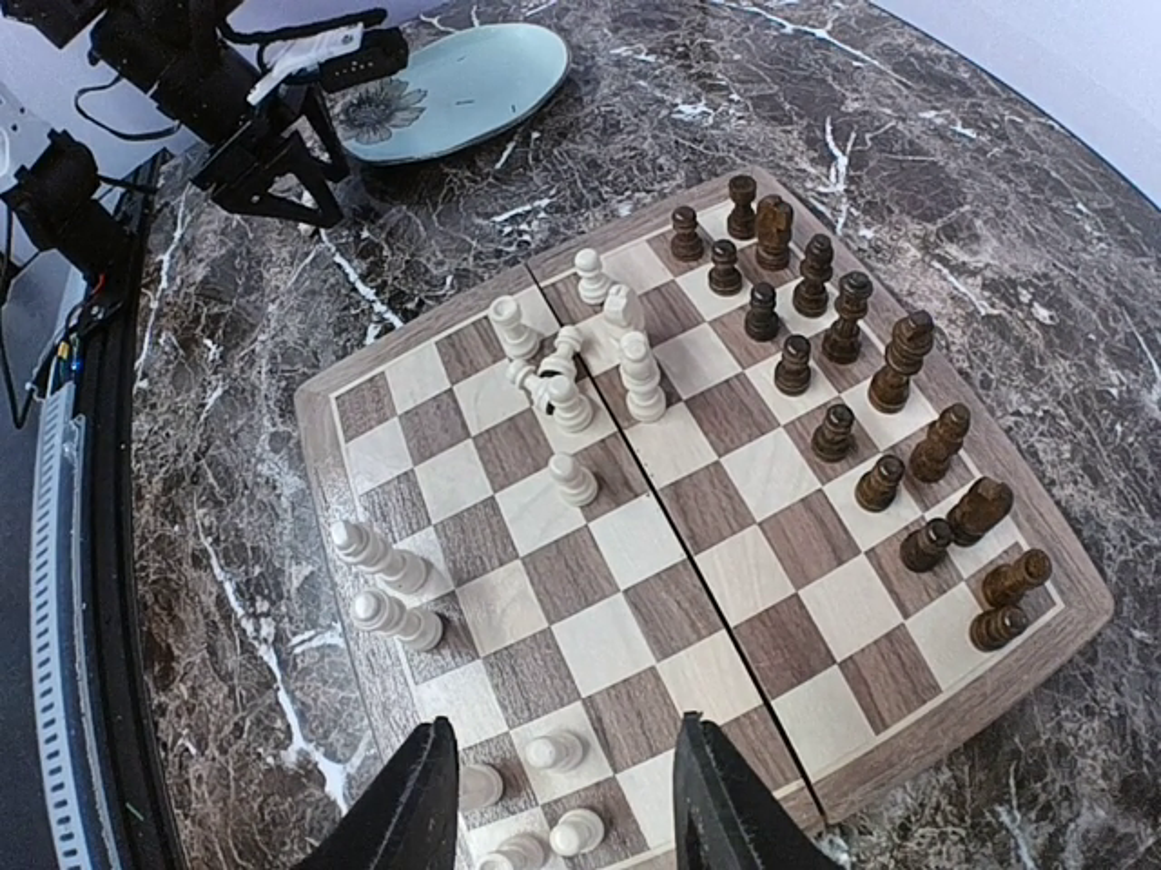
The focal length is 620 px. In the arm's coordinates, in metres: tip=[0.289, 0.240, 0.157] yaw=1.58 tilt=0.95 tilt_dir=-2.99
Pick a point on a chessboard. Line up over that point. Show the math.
Chessboard: at (728, 584)
Going straight down, the gripper lands at: (636, 745)
Offset right in the image ~ 0.036 m
Offset up in the image ~ 0.058 m
Image right, in the arm's axes = (cos(yaw), sin(yaw)) = (cos(1.58), sin(1.58)) = (-0.009, 1.000)
Image up, in the arm's axes = (-sin(yaw), cos(yaw)) = (-1.000, -0.009)
Move = offset right * image right + offset up * image up = 0.036 * (-0.009, 1.000) + 0.058 * (-1.000, -0.009) = (-0.058, 0.035) m
Target = tip + move = (0.289, 0.240) + (-0.058, 0.035) = (0.231, 0.275) m
Length of the move = sqrt((-0.058)**2 + 0.035**2) = 0.068 m
Lined up before the move (within 0.02 m)? 0.068 >= 0.02, so no
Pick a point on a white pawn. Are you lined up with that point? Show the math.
White pawn: at (376, 611)
Going straight down, the gripper lands at: (636, 745)
Offset right in the image ~ -0.082 m
Offset up in the image ~ 0.043 m
Image right, in the arm's axes = (cos(yaw), sin(yaw)) = (cos(1.58), sin(1.58)) = (-0.009, 1.000)
Image up, in the arm's axes = (-sin(yaw), cos(yaw)) = (-1.000, -0.009)
Move = offset right * image right + offset up * image up = -0.082 * (-0.009, 1.000) + 0.043 * (-1.000, -0.009) = (-0.042, -0.082) m
Target = tip + move = (0.289, 0.240) + (-0.042, -0.082) = (0.247, 0.158) m
Length of the move = sqrt((-0.042)**2 + (-0.082)**2) = 0.092 m
Lined up (within 0.02 m)? 0.092 >= 0.02, so no
